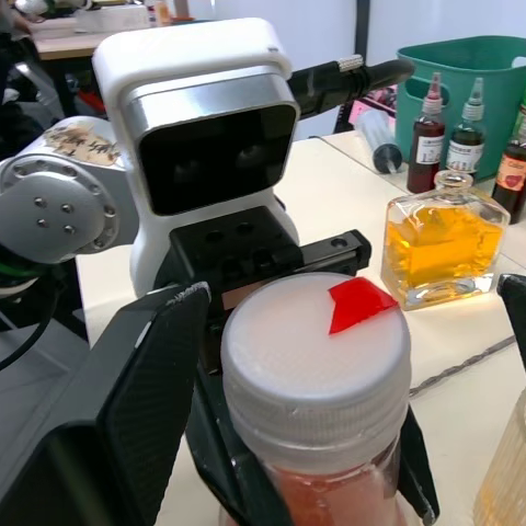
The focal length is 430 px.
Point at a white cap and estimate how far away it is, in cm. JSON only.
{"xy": [317, 400], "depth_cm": 7.8}
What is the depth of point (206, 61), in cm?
10.2
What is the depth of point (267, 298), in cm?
10.1
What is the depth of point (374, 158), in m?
0.598
